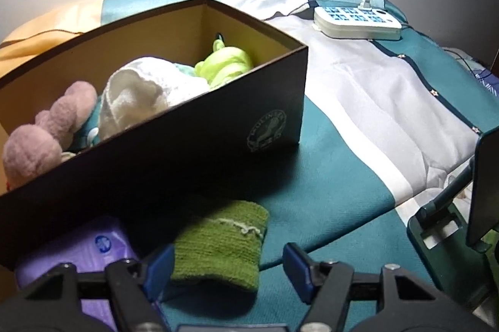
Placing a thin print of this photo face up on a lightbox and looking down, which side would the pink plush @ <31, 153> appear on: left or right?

left

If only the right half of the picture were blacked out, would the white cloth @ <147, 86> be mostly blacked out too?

no

